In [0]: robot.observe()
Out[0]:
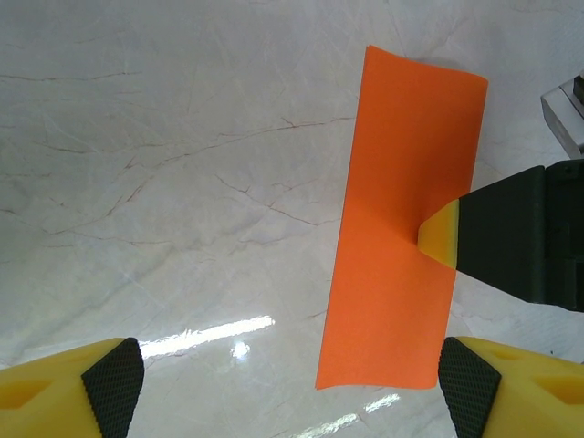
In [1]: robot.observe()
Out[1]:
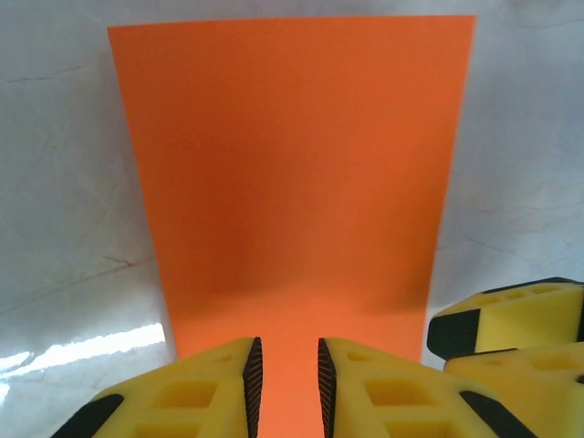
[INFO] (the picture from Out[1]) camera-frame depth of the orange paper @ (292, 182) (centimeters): 11.8
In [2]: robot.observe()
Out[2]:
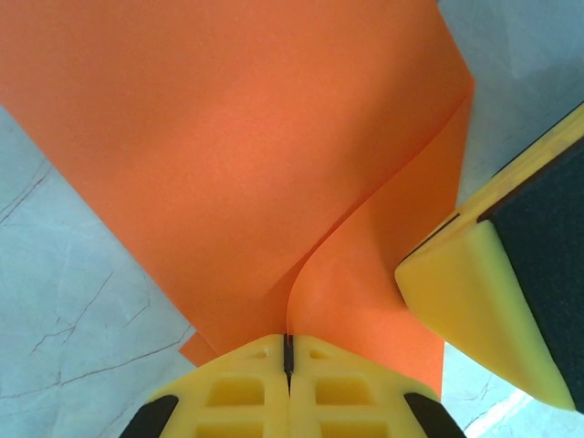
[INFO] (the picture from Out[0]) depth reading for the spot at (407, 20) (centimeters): 20.2
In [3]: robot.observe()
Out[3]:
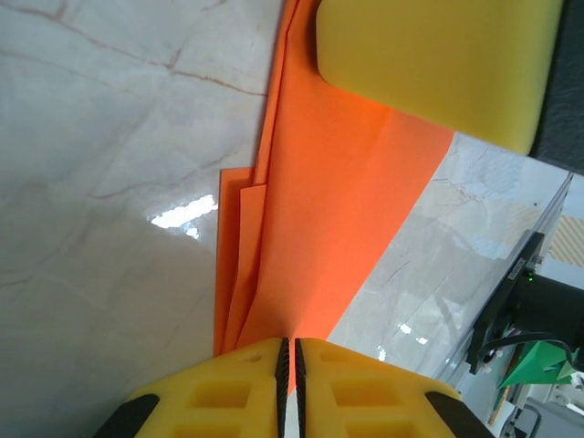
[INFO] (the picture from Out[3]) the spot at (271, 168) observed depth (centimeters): 7.3
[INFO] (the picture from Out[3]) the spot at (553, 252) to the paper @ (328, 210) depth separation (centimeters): 53.1
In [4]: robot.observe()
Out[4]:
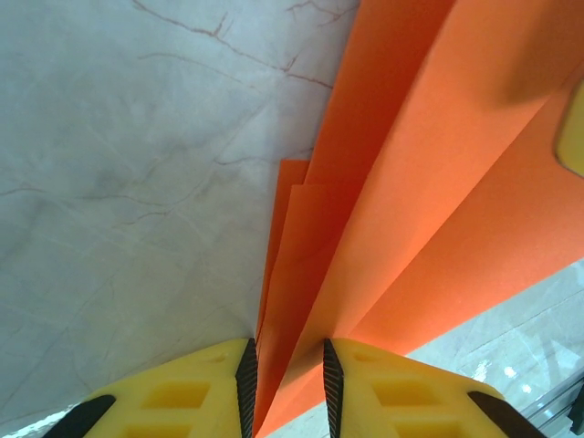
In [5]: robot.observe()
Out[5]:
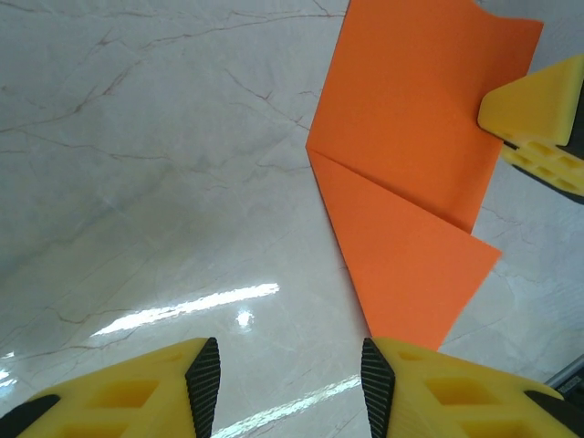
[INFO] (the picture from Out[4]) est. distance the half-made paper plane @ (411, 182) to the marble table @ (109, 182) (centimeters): 6.4
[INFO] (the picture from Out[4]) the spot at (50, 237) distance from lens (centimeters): 6.0
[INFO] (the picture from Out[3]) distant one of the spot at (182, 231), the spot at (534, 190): spot at (534, 190)
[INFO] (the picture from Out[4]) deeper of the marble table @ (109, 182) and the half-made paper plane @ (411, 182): half-made paper plane
